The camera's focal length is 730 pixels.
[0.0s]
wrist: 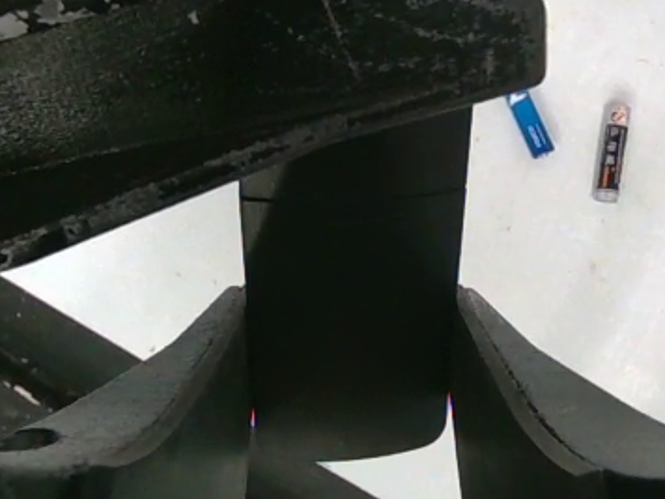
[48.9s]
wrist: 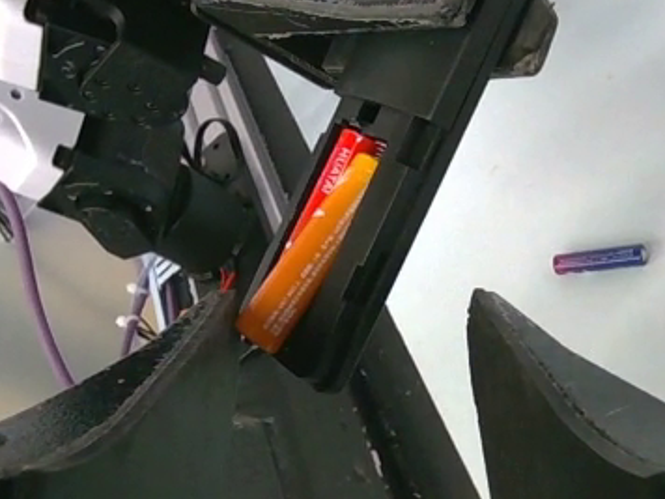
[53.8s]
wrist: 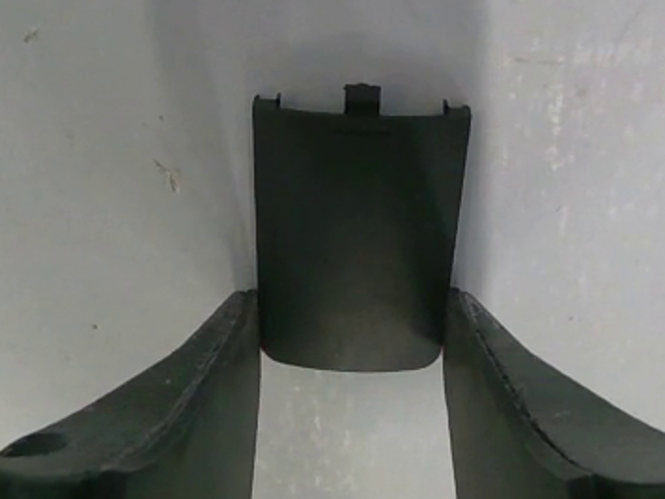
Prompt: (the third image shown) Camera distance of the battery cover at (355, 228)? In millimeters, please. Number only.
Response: 133

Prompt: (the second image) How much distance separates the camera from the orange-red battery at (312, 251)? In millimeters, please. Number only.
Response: 147

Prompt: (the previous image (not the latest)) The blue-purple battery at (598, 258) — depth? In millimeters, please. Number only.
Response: 340

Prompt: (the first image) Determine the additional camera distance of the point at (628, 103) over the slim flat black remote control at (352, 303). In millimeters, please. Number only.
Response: 188

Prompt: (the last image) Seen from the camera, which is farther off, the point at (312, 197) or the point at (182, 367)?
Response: point at (312, 197)

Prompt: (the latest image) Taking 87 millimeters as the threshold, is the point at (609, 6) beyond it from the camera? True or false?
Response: true

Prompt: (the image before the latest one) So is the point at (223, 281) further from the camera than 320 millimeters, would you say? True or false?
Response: true

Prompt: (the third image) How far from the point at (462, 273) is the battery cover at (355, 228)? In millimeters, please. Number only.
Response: 27

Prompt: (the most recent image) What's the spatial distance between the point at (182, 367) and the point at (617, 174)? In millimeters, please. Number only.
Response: 85

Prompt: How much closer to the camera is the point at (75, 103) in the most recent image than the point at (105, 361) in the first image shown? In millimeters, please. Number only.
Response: 227

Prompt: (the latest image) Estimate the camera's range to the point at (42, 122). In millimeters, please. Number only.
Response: 134

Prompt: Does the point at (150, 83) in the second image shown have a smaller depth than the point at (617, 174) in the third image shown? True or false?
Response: false

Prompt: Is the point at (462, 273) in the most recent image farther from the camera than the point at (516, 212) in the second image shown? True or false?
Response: false

